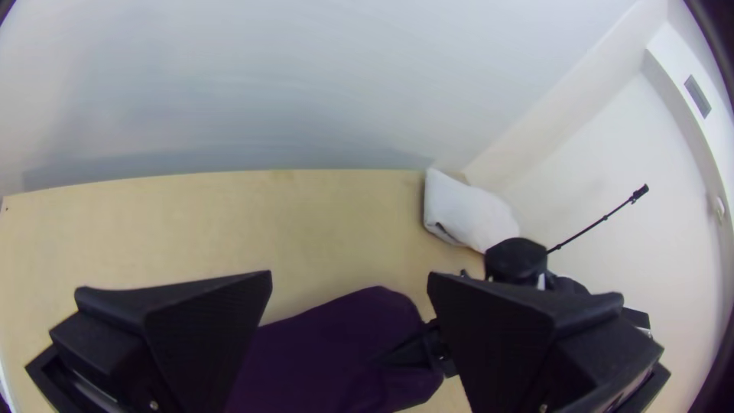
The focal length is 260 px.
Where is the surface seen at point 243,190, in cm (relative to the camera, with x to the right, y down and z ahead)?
(-17.2, -3.4, 40.8)

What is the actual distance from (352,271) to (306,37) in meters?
0.40

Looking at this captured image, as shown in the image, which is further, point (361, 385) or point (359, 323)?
point (359, 323)

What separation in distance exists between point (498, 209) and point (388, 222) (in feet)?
1.08

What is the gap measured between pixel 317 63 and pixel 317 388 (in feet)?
1.70

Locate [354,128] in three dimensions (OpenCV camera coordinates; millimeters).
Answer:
(14, -204, 631)

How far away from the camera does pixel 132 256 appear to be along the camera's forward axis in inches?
10.49

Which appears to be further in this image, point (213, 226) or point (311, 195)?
point (311, 195)

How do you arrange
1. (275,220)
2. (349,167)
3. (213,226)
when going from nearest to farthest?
(213,226) < (275,220) < (349,167)

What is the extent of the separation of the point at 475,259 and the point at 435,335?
0.42 m

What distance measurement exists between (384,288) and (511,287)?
37.8 centimetres

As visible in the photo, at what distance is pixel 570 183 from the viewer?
4.339 ft

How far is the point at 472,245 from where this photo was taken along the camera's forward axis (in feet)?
1.87

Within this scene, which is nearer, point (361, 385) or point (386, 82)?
point (361, 385)

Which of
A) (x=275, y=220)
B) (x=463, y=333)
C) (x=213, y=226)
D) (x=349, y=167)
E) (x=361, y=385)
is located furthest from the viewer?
(x=349, y=167)

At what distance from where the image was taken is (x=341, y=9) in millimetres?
335

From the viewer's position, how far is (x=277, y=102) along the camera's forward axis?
0.47 meters

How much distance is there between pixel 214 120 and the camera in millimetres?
443

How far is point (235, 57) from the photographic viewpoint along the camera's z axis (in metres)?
0.35

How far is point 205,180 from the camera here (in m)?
0.38

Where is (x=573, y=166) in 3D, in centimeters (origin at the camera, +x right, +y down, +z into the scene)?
(152.9, -30.8, 129.4)

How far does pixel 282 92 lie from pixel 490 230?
22.17 inches

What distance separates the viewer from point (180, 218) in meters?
0.33
